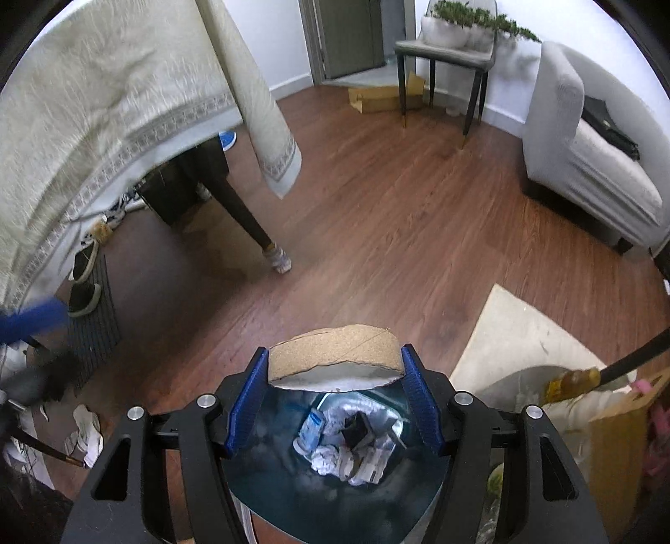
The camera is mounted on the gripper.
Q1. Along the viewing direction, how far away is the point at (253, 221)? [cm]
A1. 53.2 centimetres

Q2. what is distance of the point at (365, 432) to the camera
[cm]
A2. 40.1 centimetres

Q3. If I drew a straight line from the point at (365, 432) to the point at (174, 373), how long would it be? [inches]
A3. 19.8 inches

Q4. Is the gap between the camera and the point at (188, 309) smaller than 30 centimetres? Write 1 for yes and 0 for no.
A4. 0

